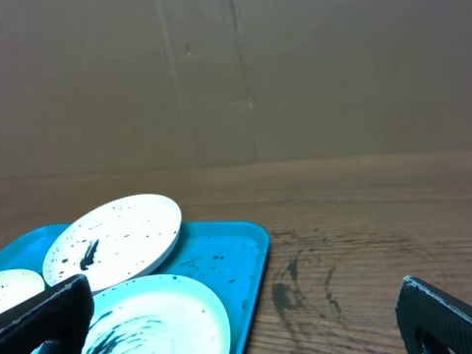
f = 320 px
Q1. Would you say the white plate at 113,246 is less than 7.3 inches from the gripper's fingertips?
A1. no

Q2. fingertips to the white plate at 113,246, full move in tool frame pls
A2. left: 7.1 inches; down: 7.8 inches; forward: 11.2 inches

